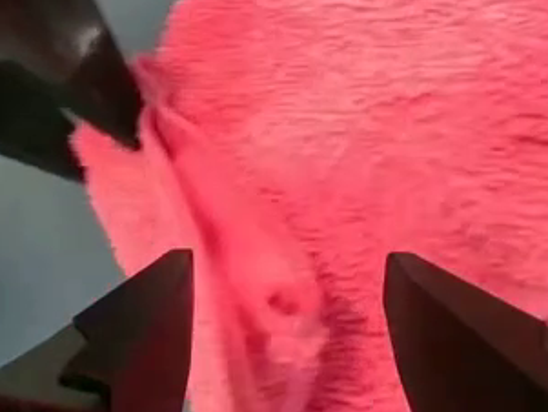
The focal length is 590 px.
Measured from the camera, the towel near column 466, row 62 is 135 millimetres away.
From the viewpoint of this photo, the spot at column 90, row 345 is 68 millimetres away.
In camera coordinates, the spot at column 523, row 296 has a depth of 123 millimetres.
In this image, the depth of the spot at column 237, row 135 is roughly 174 millimetres.
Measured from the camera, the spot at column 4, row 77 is 188 millimetres away.
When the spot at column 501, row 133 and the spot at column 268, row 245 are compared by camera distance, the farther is the spot at column 268, row 245.
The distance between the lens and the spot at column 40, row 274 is 249 millimetres.
